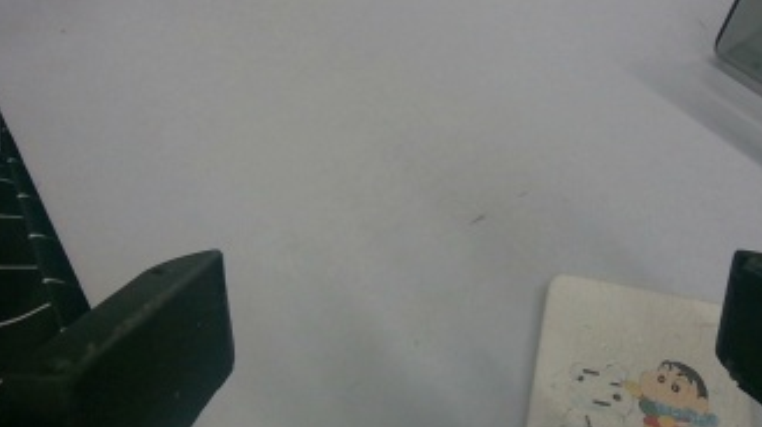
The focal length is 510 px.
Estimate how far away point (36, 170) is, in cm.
19.8
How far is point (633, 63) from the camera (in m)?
0.207
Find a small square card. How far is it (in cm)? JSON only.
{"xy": [640, 409], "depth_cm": 13.9}
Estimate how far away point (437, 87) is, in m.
0.207
